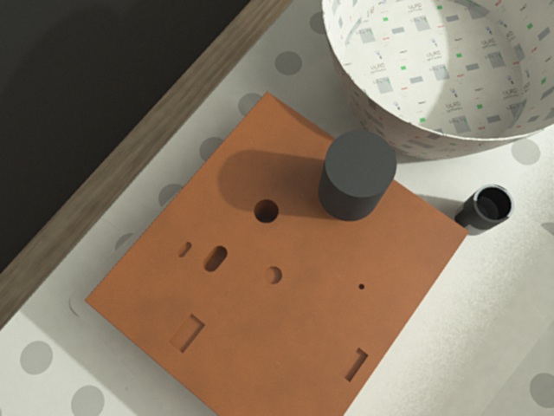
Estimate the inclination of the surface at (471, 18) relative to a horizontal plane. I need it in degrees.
0

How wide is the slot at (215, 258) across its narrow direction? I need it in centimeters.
1.2

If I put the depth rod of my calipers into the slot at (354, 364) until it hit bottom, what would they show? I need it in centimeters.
0.4

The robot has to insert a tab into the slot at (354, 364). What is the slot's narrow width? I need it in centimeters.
0.8

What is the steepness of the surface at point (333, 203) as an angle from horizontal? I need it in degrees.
90

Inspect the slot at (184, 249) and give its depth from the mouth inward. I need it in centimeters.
0.4

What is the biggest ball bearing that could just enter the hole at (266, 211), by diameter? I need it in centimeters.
1.9

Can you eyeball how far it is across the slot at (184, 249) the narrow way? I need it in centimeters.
0.6

